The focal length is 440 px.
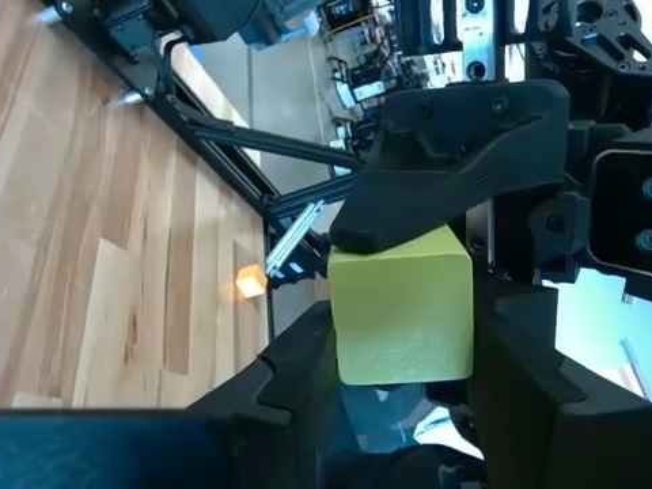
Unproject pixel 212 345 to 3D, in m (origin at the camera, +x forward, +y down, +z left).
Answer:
(0.526, 0.119, 0.132)

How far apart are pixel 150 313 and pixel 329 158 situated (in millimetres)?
343

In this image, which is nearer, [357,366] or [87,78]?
[357,366]

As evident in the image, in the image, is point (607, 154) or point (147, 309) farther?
point (147, 309)

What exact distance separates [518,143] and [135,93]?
1.612 feet

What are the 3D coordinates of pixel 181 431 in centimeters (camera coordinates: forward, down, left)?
(3.6, 1.5, 1.1)

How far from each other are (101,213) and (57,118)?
8.9cm

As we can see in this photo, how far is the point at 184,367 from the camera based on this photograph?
18.45 inches

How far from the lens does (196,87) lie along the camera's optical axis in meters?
0.651

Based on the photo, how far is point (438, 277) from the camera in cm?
8.9

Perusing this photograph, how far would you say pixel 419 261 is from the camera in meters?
0.089

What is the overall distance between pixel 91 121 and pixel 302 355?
1.487 ft

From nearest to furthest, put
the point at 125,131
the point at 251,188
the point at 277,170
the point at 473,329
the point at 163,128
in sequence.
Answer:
the point at 473,329
the point at 125,131
the point at 163,128
the point at 251,188
the point at 277,170

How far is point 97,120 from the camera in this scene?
1.483 feet

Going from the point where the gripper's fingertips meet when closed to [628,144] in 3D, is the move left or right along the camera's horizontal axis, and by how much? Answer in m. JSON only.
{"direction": "right", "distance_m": 0.084}

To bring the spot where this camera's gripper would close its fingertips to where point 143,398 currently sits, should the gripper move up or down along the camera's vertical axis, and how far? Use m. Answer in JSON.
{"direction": "down", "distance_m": 0.118}

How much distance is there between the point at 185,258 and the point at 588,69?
458 mm

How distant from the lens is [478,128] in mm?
142

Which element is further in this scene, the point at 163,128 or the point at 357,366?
the point at 163,128

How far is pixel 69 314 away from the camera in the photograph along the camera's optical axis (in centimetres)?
36.0

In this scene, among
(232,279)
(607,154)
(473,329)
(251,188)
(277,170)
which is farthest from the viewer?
(277,170)

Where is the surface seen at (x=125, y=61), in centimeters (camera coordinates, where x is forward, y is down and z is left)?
(49.2, -19.8, 21.6)

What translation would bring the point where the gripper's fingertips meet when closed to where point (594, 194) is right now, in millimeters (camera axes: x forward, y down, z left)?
(45, -38, -80)

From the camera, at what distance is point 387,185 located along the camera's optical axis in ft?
0.397

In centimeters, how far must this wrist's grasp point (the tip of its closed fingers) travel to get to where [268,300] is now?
60.1

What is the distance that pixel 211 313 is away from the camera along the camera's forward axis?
543 millimetres

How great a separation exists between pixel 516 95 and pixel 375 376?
0.100 meters
